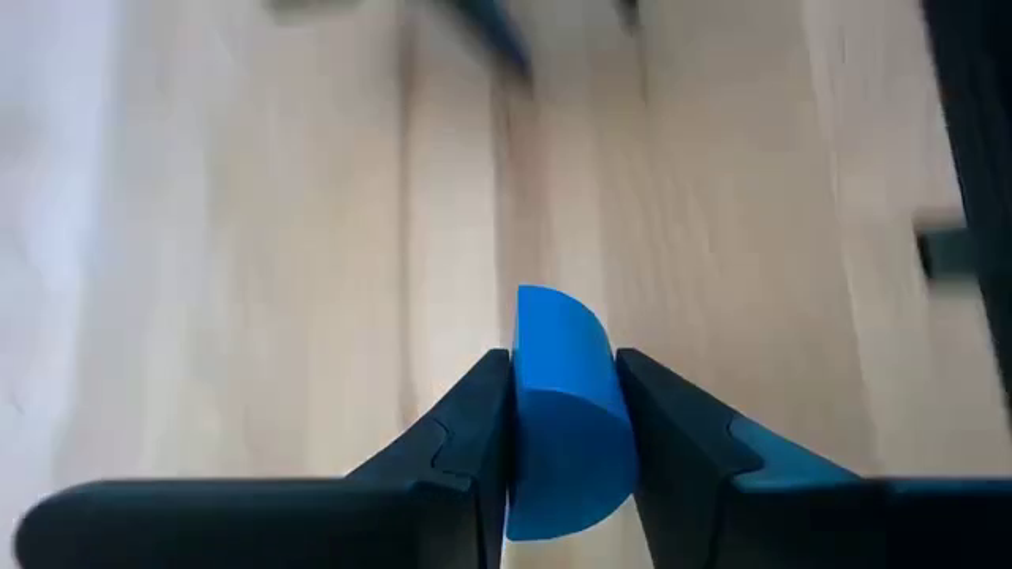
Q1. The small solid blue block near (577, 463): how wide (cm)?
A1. 1.7 centimetres

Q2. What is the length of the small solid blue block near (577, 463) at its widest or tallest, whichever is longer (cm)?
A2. 4.6 centimetres

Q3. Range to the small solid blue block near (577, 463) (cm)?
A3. 8.3 centimetres

